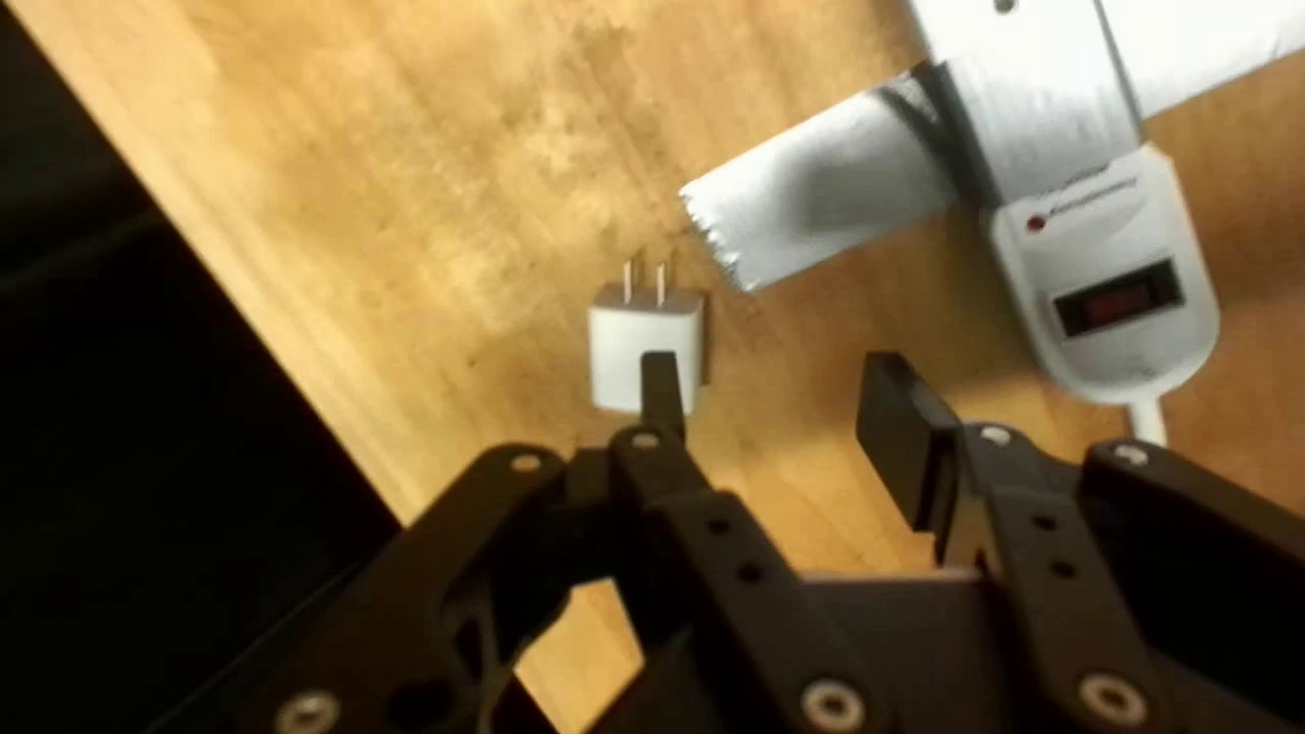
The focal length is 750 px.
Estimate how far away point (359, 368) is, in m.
0.35
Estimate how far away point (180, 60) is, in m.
0.30
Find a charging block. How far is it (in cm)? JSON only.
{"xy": [619, 358], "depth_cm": 28.3}
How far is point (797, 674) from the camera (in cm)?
6.9
